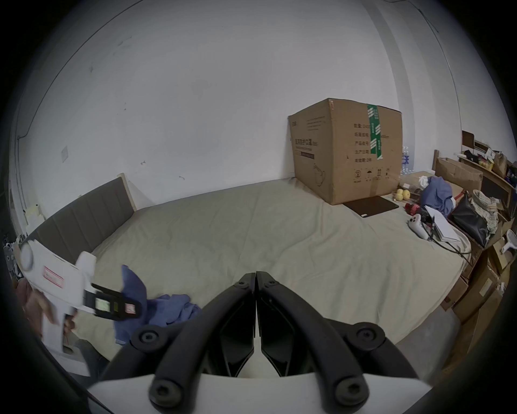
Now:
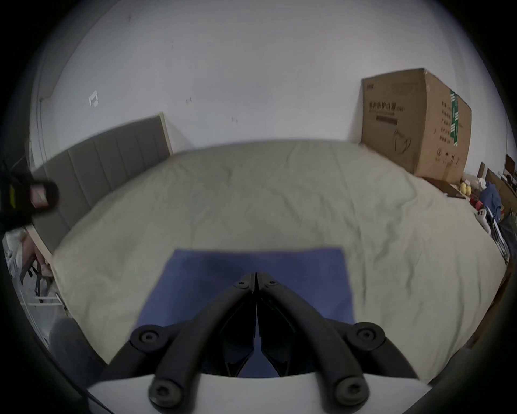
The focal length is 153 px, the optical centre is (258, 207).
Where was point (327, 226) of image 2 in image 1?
[215, 276]
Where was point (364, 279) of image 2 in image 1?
hidden
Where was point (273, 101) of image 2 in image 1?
[211, 157]
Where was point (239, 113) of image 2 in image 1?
[184, 171]
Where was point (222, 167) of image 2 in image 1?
[168, 230]
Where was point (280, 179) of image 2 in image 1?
[201, 240]
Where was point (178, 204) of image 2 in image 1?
[138, 265]
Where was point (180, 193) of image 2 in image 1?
[140, 256]
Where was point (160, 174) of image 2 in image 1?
[126, 236]
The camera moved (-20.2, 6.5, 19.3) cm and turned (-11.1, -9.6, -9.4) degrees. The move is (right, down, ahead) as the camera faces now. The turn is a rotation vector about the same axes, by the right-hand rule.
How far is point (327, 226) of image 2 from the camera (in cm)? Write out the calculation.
In image 1: (215, 276)
Lens distortion: too large to triangulate
Estimated depth ≈ 25.7 cm
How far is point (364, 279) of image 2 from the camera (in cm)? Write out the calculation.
In image 1: hidden, so can't triangulate
Estimated depth ≈ 16.3 cm
